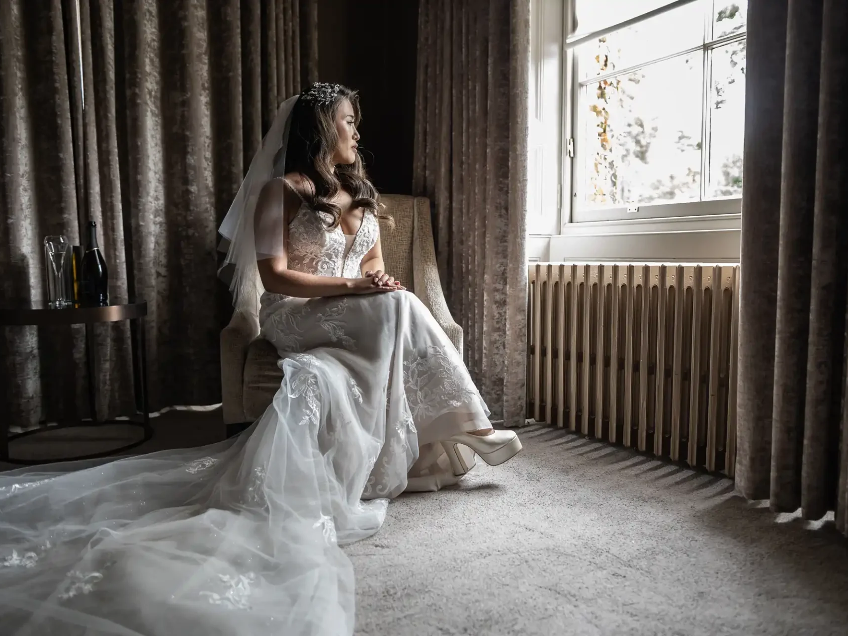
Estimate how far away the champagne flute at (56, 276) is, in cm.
251.8
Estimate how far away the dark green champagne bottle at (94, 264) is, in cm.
249.0
